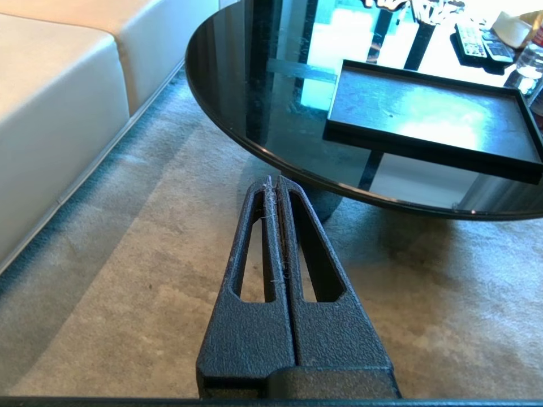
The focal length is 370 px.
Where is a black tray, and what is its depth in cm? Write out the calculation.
Location: (457, 123)
Endpoints: (333, 96), (542, 140)
Apparent size = sqrt((542 - 333)^2 + (140 - 96)^2) = 214 px
Actual size: about 36.4 cm
Distance = focal length * actual size / apparent size = 370 * 36.4 / 214 = 62.9 cm
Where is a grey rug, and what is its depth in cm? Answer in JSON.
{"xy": [482, 291], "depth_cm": 94.2}
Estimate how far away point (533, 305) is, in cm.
92.0
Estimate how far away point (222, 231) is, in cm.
104.8
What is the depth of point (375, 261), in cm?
99.1
